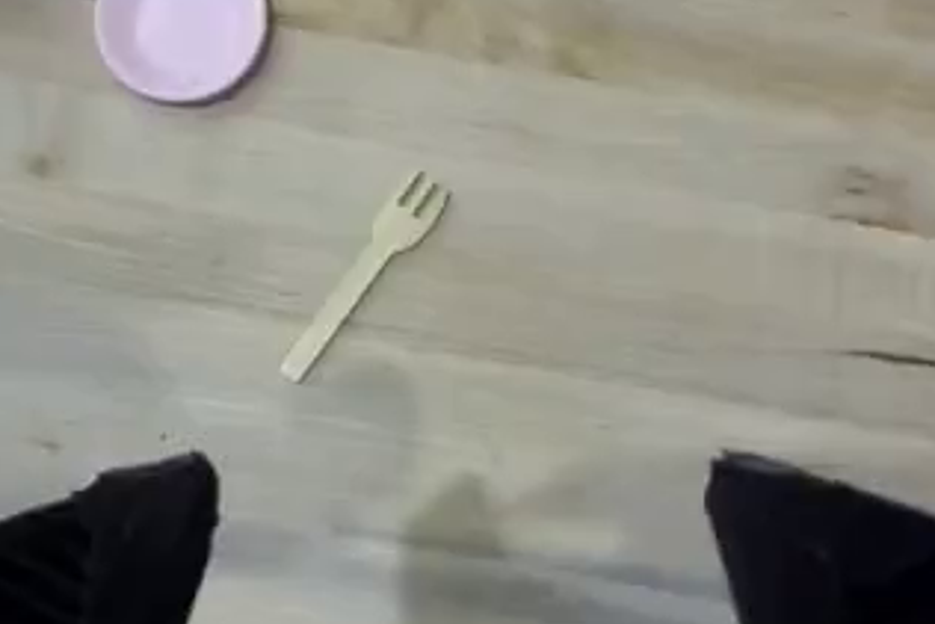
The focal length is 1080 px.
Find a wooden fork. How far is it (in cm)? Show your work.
Position in the image: (406, 217)
Edge pixels: (287, 355), (437, 184)
Apparent size = √((437 − 287)² + (355 − 184)²) = 227 px
Actual size ≈ 10.4 cm
Distance from the camera = focal length × actual size / apparent size = 1080 × 10.4 / 227 = 49.5 cm
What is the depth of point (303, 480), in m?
0.488
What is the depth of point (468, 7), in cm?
50.3
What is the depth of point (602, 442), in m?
0.486
